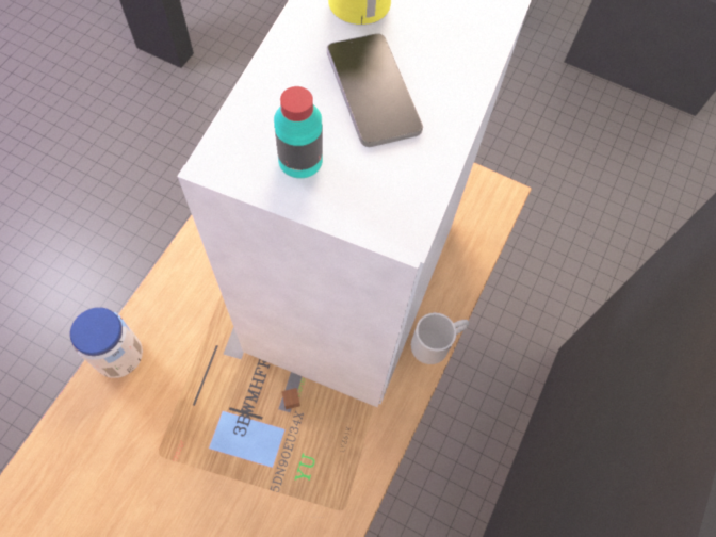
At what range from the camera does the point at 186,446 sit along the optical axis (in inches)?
43.47

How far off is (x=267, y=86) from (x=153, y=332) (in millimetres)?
625

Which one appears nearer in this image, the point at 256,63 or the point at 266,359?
the point at 256,63

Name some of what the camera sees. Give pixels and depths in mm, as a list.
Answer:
- cube (291, 399): 1119 mm
- bottle (298, 133): 606 mm
- jar (106, 342): 1040 mm
- mug (435, 337): 1201 mm

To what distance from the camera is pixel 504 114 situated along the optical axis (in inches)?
89.32

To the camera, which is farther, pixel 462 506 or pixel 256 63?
pixel 462 506

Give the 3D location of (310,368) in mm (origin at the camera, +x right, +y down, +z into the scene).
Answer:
(-79, 165, 1095)

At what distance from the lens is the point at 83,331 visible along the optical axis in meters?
1.046

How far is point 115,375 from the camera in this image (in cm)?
113.2

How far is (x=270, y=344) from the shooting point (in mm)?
1068

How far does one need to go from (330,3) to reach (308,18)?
1.21 inches

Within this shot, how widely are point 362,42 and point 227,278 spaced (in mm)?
347

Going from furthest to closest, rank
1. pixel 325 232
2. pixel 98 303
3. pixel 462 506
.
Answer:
1. pixel 98 303
2. pixel 462 506
3. pixel 325 232

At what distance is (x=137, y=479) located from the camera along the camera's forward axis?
1.079 m

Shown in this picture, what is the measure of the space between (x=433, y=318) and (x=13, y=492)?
0.744m

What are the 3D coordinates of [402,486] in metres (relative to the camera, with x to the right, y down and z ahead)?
(0.116, 0.572, 1.734)

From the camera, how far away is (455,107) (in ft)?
2.350

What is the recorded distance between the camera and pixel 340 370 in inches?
40.81
